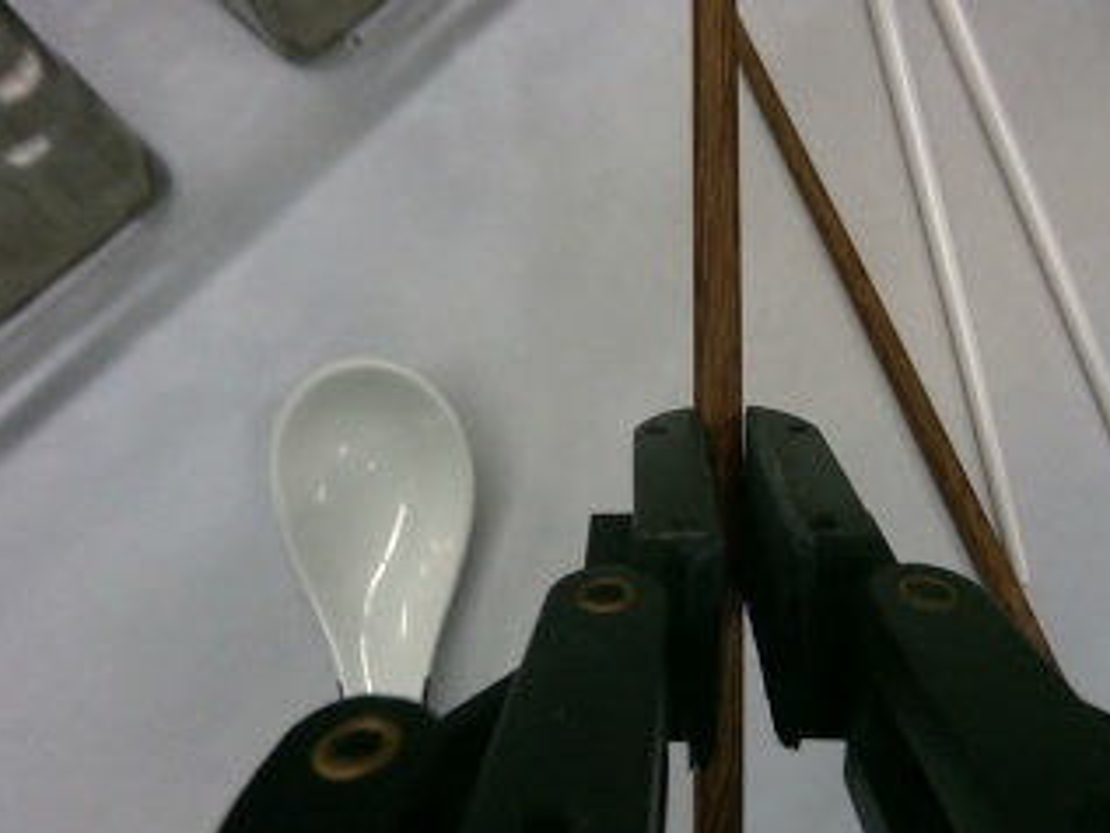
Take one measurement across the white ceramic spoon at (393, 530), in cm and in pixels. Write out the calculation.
Actual size ≈ 4.0 cm
Edge pixels: (281, 530), (470, 530)
Apparent size = 470 − 281 = 189 px
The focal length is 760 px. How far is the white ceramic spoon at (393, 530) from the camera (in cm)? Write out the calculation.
Depth = focal length × actual size / apparent size = 760 × 4.0 / 189 = 16.1 cm
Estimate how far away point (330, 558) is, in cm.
17.1
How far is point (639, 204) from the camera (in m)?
0.194
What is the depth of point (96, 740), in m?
0.161
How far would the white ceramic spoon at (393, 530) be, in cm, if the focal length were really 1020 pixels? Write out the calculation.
Depth = focal length × actual size / apparent size = 1020 × 4.0 / 189 = 21.6 cm
